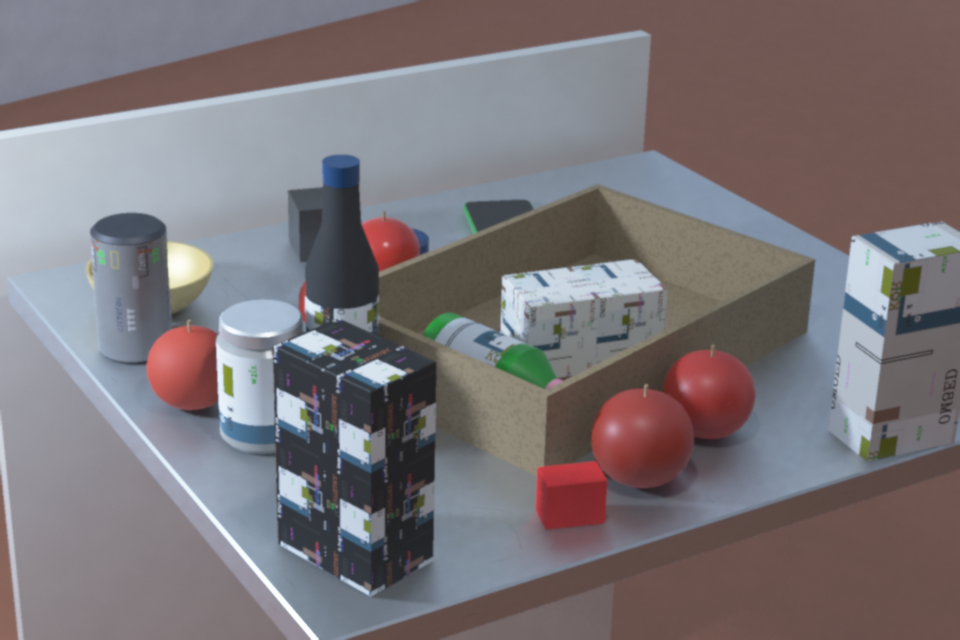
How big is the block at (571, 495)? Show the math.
Actual size ≈ 5.3 cm
Opposite edges: (536, 499), (606, 492)
Size in the image = √((606 - 536)² + (499 - 492)²) = 70 px
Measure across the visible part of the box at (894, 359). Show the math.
Actual size ≈ 18.8 cm
Opposite edges: (894, 229), (894, 455)
Size in the image = 455 - 229 = 226 px
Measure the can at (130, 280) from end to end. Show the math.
Actual size ≈ 13.3 cm
Opposite edges: (127, 213), (135, 363)
Size in the image = √((135 - 127)² + (363 - 213)²) = 150 px
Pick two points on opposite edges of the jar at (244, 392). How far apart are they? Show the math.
Actual size ≈ 12.1 cm
Opposite edges: (232, 445), (267, 300)
Size in the image = √((267 - 232)² + (445 - 300)²) = 149 px
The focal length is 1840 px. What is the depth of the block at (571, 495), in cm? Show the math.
Depth = focal length × actual size / size in the image = 1840 × 5.3 / 70 = 139.3 cm
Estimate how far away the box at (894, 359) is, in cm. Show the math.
Depth = focal length × actual size / size in the image = 1840 × 18.8 / 226 = 153.1 cm
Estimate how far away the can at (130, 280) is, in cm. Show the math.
Depth = focal length × actual size / size in the image = 1840 × 13.3 / 150 = 163.1 cm
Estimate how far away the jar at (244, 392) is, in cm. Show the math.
Depth = focal length × actual size / size in the image = 1840 × 12.1 / 149 = 149.4 cm
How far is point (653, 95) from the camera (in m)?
4.762
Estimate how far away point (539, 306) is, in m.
1.580
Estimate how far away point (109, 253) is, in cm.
158.6
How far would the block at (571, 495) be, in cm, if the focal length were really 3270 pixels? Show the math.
Depth = focal length × actual size / size in the image = 3270 × 5.3 / 70 = 247.6 cm
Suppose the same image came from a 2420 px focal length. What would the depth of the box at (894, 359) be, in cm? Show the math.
Depth = focal length × actual size / size in the image = 2420 × 18.8 / 226 = 201.3 cm
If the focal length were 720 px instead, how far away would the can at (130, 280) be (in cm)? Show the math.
Depth = focal length × actual size / size in the image = 720 × 13.3 / 150 = 63.8 cm
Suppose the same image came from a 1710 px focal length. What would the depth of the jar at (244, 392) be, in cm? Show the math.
Depth = focal length × actual size / size in the image = 1710 × 12.1 / 149 = 138.9 cm
